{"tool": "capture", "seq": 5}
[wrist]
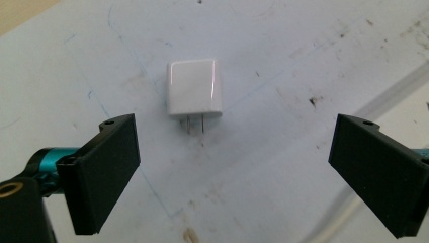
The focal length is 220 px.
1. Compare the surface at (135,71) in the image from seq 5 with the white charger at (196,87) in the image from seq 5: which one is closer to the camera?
The white charger at (196,87) in the image from seq 5.
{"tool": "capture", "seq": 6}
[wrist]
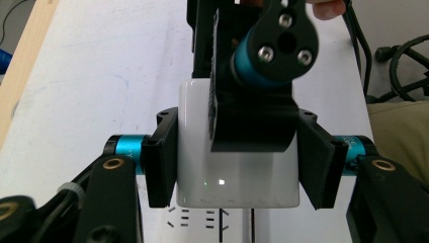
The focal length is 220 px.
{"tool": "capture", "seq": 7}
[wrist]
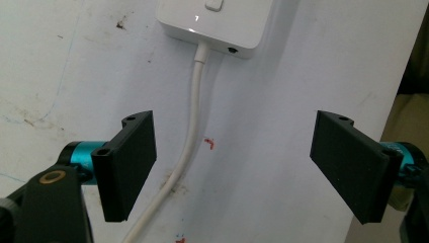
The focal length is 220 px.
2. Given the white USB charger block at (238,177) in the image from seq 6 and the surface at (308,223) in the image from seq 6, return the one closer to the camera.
The white USB charger block at (238,177) in the image from seq 6.
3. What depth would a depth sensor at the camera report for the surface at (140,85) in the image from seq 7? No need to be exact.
202 mm.
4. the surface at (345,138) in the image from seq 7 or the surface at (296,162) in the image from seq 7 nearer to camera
The surface at (345,138) in the image from seq 7.
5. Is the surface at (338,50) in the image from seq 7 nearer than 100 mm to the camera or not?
No.
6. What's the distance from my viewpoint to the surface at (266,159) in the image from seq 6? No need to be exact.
91 mm.
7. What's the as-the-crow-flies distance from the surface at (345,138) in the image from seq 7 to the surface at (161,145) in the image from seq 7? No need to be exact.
155 mm.
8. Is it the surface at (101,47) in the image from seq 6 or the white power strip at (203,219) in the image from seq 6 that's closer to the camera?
The white power strip at (203,219) in the image from seq 6.
